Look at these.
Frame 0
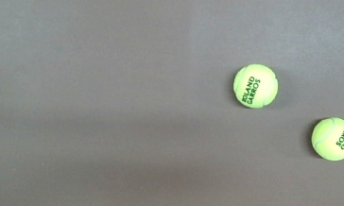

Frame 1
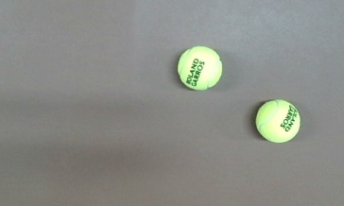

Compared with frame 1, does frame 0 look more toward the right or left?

left

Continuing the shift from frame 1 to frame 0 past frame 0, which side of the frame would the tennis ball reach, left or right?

right

